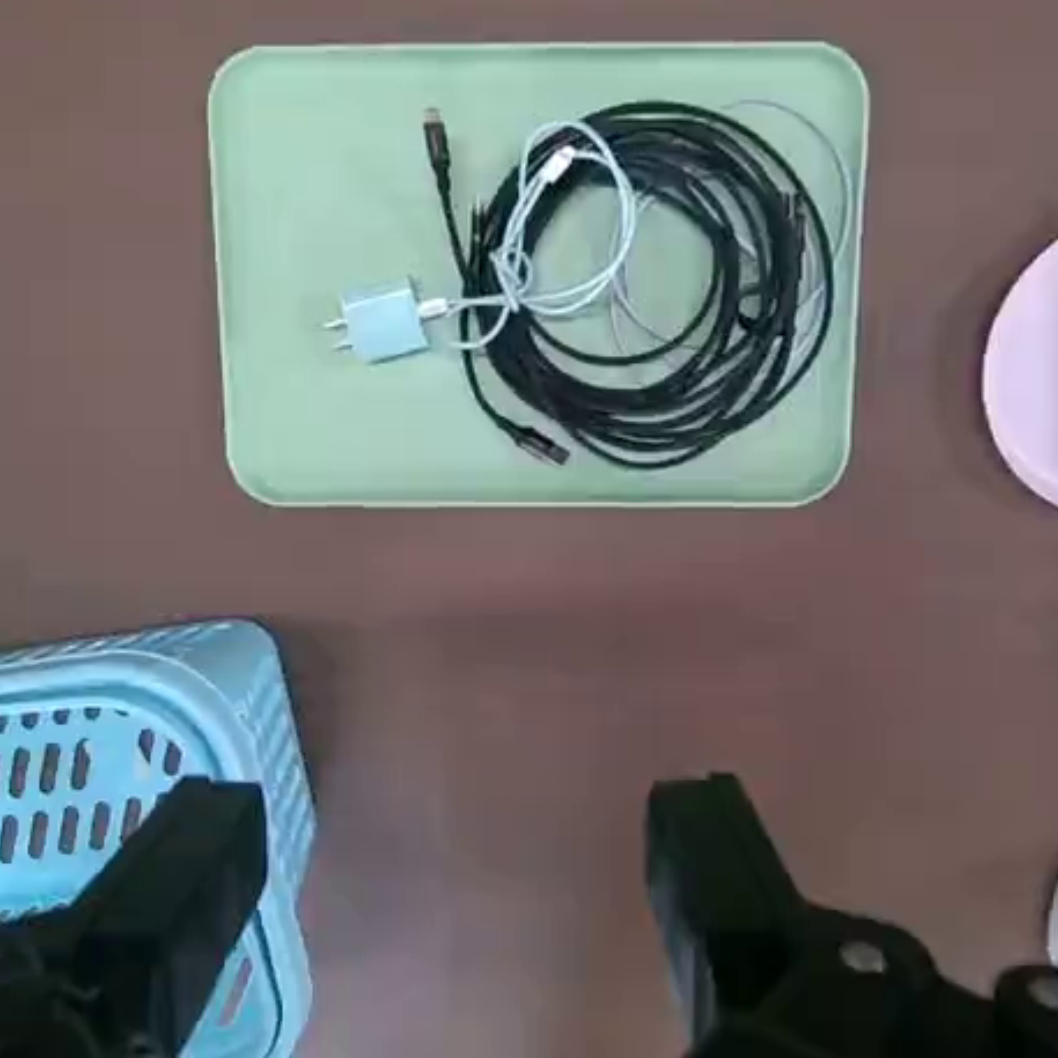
> What's the end-to-end length of the green tray at [304, 269]?
38.3 centimetres
> will need to grip the green tray at [304, 269], how wide is it
26.9 centimetres
> Depth estimate for the charger at [383, 320], please.
53.9 centimetres
